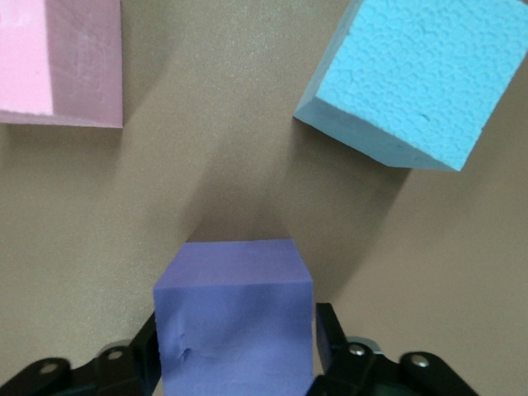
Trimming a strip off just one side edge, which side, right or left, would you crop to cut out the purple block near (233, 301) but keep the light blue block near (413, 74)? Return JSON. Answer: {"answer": "left"}
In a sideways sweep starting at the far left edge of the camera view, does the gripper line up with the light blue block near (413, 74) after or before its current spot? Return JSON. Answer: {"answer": "after"}
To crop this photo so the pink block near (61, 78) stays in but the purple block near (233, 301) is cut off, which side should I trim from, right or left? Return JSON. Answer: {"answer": "right"}
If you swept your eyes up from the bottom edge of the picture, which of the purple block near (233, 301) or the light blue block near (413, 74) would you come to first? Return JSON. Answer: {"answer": "the purple block"}
